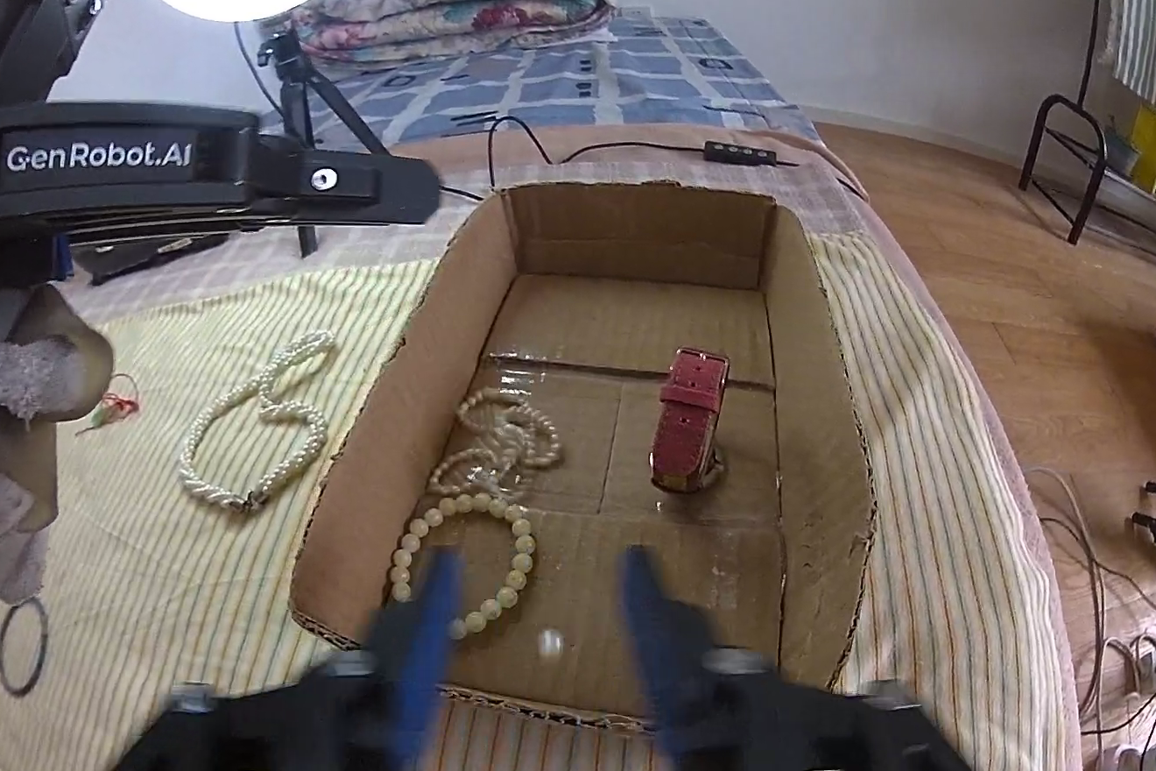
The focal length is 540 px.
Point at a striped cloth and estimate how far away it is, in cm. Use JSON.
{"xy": [140, 565], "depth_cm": 22.8}
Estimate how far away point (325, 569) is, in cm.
16.7
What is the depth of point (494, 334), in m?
0.295
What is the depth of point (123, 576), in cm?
22.5
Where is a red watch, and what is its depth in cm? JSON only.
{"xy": [688, 413], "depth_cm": 18.5}
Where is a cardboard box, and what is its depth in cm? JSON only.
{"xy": [822, 364], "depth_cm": 19.7}
